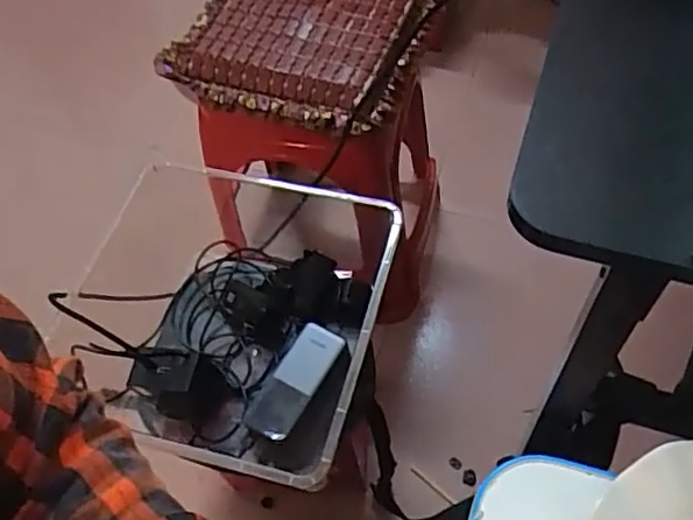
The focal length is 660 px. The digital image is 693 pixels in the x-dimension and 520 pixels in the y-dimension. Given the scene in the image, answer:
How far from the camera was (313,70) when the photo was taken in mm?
829

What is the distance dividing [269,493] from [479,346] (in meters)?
0.429

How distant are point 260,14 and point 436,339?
61.8 centimetres

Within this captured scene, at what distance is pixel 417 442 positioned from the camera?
106.6 centimetres

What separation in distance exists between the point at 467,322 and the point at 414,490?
12.78 inches

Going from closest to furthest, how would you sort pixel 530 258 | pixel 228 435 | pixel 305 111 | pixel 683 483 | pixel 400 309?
pixel 683 483 < pixel 228 435 < pixel 305 111 < pixel 400 309 < pixel 530 258

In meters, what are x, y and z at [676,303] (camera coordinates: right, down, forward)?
(0.248, 0.033, 0.483)

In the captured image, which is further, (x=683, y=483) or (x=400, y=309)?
(x=400, y=309)

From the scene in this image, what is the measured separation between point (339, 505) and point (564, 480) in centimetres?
70.4

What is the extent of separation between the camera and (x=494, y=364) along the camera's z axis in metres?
1.132

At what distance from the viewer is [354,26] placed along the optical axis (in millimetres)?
873

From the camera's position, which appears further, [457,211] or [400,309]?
[457,211]

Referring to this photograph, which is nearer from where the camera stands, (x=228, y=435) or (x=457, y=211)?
(x=228, y=435)

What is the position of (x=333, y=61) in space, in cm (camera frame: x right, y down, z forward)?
(-1.6, -24.9, 83.3)

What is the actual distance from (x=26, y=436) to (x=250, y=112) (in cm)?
55.9

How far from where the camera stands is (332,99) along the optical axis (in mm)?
818

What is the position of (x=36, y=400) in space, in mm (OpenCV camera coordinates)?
(-168, 76, 372)

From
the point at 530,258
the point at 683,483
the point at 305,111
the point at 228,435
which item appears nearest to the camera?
the point at 683,483

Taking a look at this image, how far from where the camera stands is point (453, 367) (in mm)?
1145

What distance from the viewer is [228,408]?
2.406ft

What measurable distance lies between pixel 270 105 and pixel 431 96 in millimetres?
742

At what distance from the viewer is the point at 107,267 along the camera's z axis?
44.02 inches

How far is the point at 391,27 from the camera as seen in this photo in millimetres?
882
